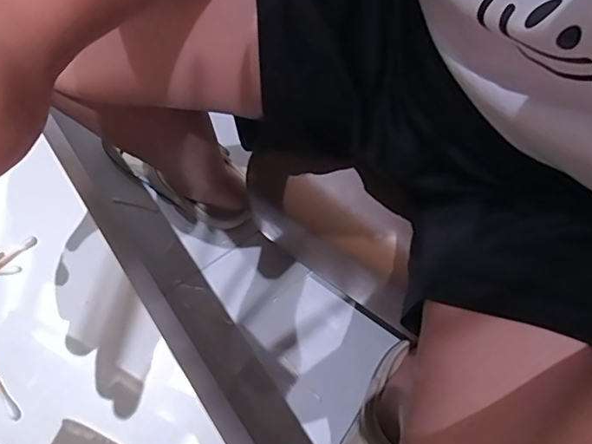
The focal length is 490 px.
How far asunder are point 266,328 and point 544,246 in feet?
1.323

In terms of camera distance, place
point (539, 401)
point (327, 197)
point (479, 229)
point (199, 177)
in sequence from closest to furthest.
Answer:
1. point (539, 401)
2. point (479, 229)
3. point (327, 197)
4. point (199, 177)

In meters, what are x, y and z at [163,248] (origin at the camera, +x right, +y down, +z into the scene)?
(-0.284, 0.056, 1.006)

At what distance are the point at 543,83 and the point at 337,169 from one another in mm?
238

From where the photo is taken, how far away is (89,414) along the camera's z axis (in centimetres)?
26.0

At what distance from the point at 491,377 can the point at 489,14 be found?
0.589 feet

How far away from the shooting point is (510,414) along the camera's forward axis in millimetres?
249

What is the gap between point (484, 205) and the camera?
0.340 metres

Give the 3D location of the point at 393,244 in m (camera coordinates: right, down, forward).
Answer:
(0.086, 0.020, 0.459)

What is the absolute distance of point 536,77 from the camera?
25.0cm

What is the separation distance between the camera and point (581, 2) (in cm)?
20.8

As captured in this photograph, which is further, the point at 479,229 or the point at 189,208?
the point at 189,208

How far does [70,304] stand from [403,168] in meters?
0.252

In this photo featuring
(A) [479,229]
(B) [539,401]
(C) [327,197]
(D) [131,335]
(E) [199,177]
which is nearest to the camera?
(B) [539,401]

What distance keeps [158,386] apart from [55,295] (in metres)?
0.083

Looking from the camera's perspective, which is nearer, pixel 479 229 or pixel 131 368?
pixel 131 368

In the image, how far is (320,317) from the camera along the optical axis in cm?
65.0

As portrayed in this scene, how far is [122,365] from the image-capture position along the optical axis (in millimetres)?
270

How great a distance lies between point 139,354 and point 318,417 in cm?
39.2

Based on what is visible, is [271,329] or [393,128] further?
[271,329]

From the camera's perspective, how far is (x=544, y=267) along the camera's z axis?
0.968 ft

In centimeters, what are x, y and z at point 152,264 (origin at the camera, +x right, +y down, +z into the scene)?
(-30.3, 9.0, 99.5)

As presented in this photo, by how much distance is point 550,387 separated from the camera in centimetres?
24.9
